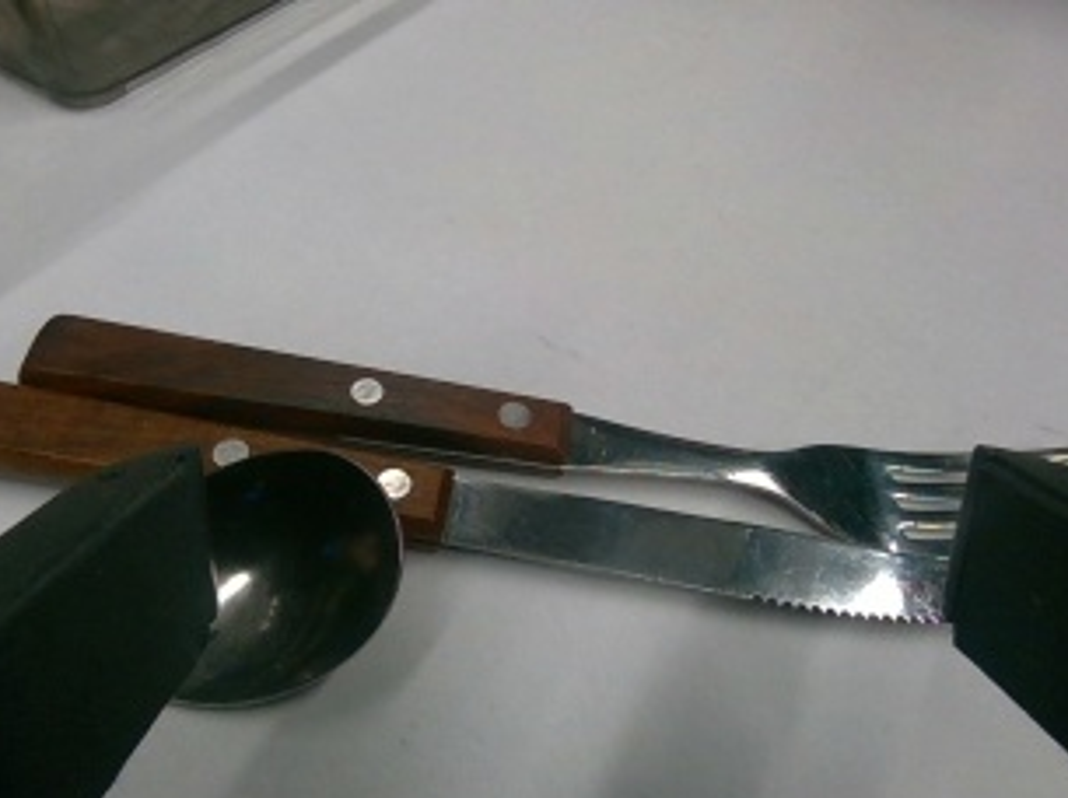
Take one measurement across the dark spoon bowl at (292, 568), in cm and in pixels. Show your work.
True size ~ 3.6 cm
Edge pixels: (279, 699), (315, 453)
Size in pixels = sqrt((315 - 279)**2 + (699 - 453)**2) = 249 px
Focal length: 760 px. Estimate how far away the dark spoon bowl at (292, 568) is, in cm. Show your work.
Depth = focal length * true size / size in pixels = 760 * 3.6 / 249 = 11.0 cm
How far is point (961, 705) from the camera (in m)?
0.12
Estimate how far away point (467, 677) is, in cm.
11.8
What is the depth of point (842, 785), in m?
0.12
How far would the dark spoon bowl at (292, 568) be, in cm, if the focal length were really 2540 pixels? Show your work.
Depth = focal length * true size / size in pixels = 2540 * 3.6 / 249 = 36.7 cm
